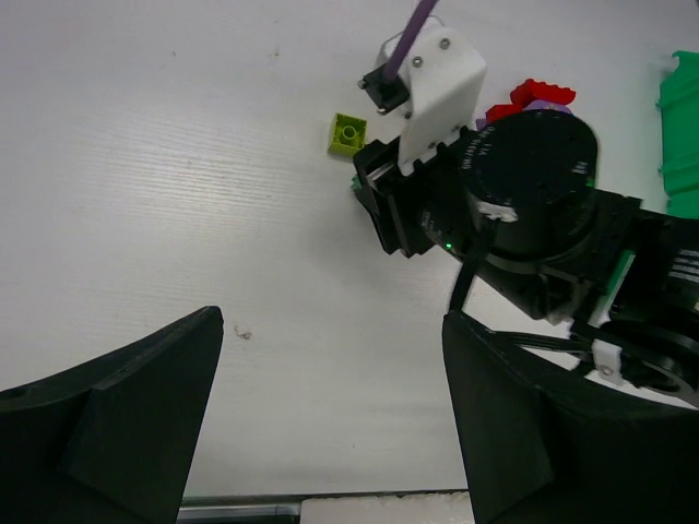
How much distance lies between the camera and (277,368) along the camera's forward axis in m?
0.385

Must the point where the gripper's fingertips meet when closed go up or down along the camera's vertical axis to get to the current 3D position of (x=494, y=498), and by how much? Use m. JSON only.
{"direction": "down", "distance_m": 0.036}

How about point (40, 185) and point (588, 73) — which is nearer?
point (40, 185)

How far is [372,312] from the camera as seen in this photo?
1.356 ft

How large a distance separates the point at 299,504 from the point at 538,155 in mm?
354

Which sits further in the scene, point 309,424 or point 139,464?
point 309,424

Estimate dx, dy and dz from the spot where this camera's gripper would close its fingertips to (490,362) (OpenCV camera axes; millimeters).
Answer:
(39, 5, -51)

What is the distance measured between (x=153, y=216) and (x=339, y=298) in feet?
0.595

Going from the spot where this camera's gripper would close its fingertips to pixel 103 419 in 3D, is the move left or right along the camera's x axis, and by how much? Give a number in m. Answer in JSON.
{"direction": "left", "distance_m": 0.039}

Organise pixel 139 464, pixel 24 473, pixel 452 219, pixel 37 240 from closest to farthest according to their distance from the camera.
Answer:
pixel 24 473, pixel 139 464, pixel 452 219, pixel 37 240

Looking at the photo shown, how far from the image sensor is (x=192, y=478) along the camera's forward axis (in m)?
0.358

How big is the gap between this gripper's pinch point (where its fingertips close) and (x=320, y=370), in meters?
0.258

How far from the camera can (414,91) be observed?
0.218 m

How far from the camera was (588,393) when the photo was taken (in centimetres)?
7.7

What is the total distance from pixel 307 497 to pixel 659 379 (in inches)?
12.11

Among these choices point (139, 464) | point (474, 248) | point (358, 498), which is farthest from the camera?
point (358, 498)

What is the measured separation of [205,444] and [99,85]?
1.074 ft

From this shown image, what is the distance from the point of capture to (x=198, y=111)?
1.283 ft

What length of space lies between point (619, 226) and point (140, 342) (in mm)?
197

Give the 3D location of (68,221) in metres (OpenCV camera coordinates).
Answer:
(-0.233, -0.040, 0.355)

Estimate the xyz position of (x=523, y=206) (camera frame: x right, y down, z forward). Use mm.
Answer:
(70, -24, 166)

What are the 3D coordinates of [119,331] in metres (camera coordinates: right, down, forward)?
(-0.190, 0.053, 0.356)

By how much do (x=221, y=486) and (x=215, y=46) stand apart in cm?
40.0

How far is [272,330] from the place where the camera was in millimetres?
388

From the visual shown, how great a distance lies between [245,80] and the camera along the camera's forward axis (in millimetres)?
405

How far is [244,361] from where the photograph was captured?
379 mm

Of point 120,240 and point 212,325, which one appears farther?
point 120,240
